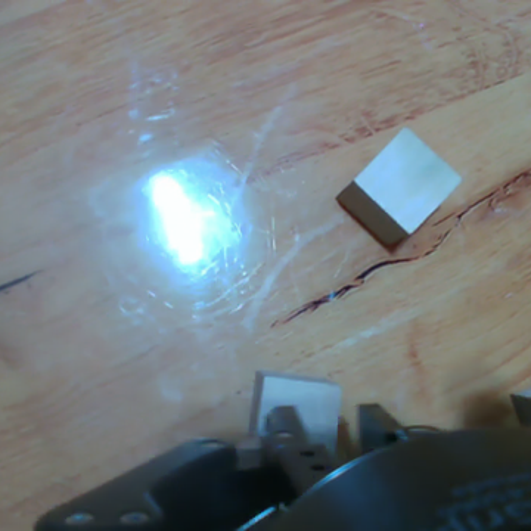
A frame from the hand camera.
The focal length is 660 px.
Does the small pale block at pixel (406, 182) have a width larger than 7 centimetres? No.
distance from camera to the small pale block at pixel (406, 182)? Approx. 252 millimetres.
